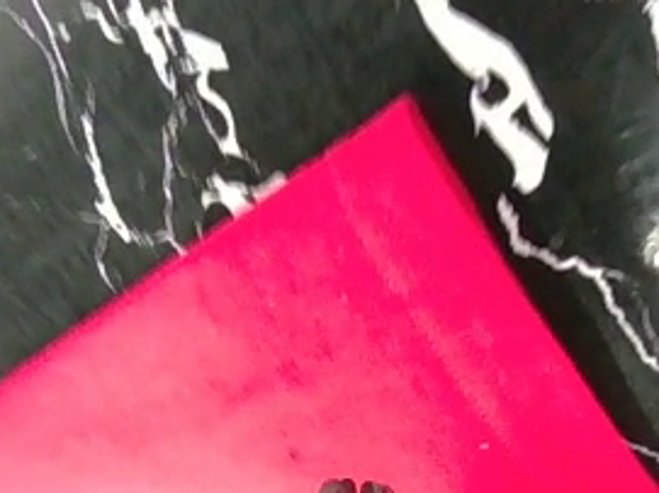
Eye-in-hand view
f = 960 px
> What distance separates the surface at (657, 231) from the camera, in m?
I'd estimate 0.192 m.
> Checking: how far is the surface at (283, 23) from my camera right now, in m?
It's roughly 0.203 m from the lens.
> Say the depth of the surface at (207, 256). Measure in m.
It's about 0.208 m away.
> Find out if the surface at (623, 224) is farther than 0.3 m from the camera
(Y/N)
N
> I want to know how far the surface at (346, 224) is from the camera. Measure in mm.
Depth: 200 mm.
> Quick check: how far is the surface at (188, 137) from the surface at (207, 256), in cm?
My estimate is 2.6 cm.
